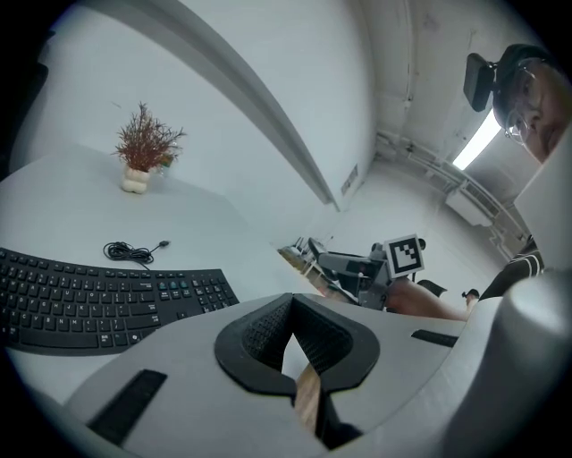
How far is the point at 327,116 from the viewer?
986mm

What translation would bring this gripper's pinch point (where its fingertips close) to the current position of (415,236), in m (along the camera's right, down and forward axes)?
(0.206, -0.041, 0.070)

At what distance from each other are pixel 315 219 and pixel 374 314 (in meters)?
2.48

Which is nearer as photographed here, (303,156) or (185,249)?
(185,249)

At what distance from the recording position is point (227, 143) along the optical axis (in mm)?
751

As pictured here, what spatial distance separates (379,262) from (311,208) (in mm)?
1976

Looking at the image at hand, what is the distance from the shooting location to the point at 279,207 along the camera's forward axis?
5.045 feet

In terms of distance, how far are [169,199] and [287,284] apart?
0.56 m

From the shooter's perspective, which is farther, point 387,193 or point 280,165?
point 387,193

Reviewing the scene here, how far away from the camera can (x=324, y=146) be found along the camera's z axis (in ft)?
3.98

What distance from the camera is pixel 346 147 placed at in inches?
59.06

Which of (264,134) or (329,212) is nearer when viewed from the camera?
(264,134)

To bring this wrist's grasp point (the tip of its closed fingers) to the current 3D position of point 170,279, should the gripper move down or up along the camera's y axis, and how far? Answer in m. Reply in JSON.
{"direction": "down", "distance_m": 0.035}

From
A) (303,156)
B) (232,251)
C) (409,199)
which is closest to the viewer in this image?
(232,251)

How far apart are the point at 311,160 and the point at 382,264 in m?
1.32

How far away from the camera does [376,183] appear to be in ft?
8.54

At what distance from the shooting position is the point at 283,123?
34.42 inches

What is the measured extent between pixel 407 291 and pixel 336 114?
1518 millimetres

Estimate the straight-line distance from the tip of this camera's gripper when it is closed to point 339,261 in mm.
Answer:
153

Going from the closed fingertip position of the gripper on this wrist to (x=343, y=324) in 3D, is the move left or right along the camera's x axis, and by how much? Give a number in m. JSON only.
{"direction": "right", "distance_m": 0.020}

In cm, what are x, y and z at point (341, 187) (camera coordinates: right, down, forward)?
(88.1, -70.3, 211.5)

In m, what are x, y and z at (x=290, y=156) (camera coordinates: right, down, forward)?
(0.010, -0.695, 1.201)

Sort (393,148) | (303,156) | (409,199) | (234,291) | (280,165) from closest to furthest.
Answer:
(234,291) < (280,165) < (303,156) < (393,148) < (409,199)

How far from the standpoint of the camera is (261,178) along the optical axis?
3.689ft

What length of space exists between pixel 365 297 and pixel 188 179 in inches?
39.56

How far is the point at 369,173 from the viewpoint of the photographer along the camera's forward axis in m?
2.71

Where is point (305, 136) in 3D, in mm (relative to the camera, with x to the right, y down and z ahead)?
(132, -760, 971)
